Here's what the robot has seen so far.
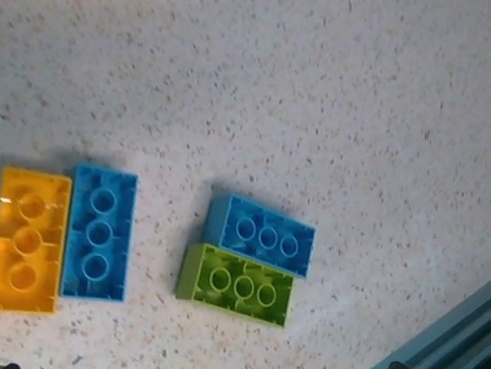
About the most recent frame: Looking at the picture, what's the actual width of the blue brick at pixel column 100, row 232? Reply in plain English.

roughly 3.0 cm

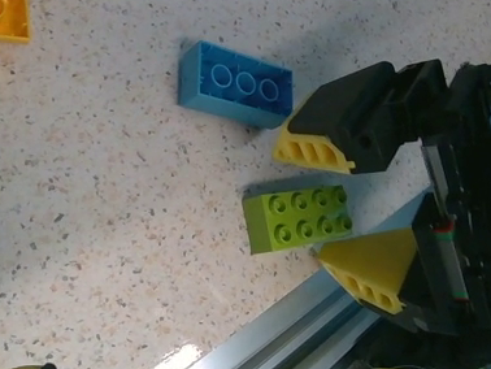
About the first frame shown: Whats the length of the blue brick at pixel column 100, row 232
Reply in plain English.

Somewhere around 6.4 cm.

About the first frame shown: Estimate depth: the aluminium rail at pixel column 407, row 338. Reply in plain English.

Depth: 37.2 cm.

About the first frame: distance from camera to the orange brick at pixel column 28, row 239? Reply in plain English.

That's 22.9 cm.

